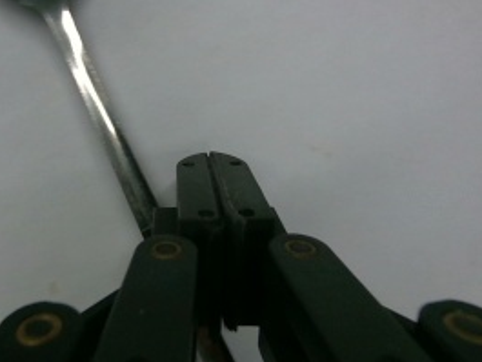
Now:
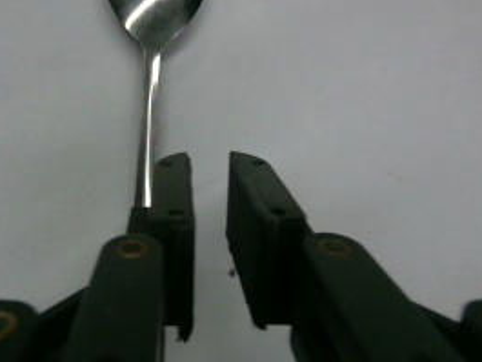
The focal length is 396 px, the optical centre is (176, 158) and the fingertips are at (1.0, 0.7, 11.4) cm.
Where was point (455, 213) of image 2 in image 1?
[405, 187]
